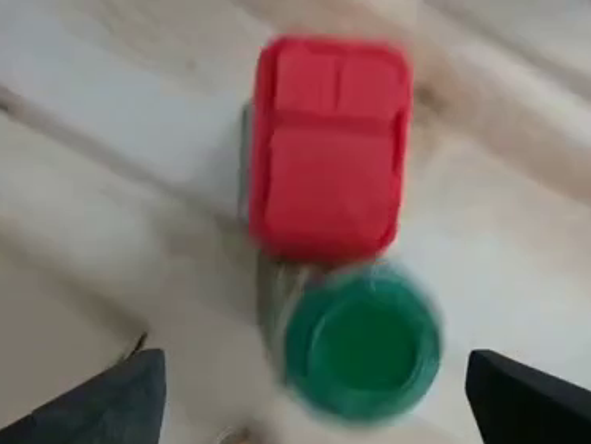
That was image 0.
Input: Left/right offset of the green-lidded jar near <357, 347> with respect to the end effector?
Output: It comes to 1.2 centimetres to the right.
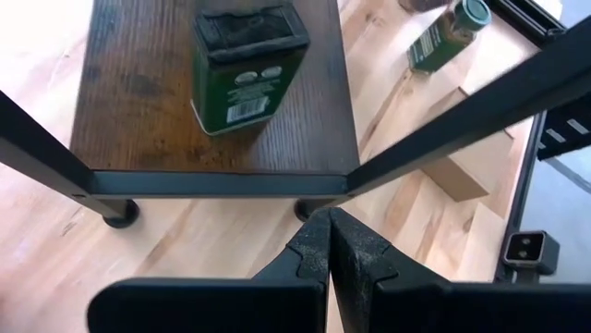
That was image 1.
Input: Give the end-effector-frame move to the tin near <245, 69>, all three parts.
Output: 3.8 centimetres to the left, 5.1 centimetres up and 7.0 centimetres forward.
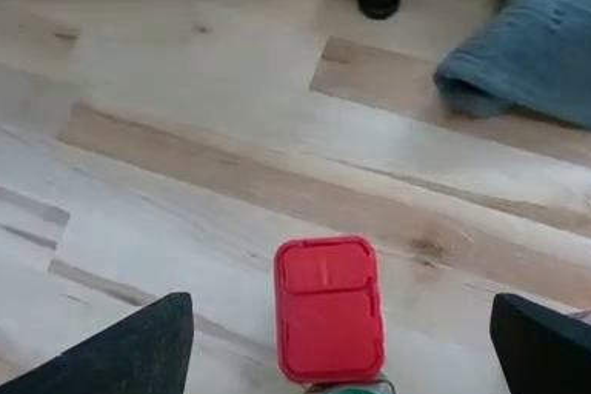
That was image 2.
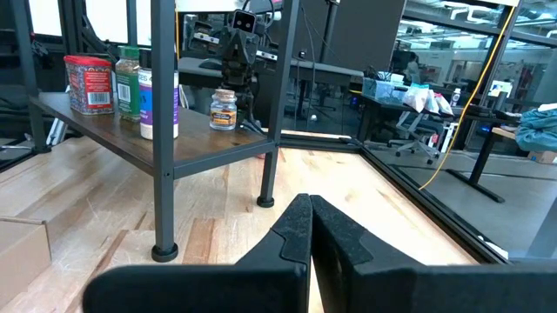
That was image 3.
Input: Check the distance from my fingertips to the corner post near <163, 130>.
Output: Distance is 22.5 centimetres.
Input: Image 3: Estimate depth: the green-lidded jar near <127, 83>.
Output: 41.7 centimetres, roughly.
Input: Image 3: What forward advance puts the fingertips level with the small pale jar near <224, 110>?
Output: 35.5 centimetres along the approach axis.
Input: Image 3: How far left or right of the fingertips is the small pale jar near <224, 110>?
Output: Approximately 10.8 centimetres to the left.
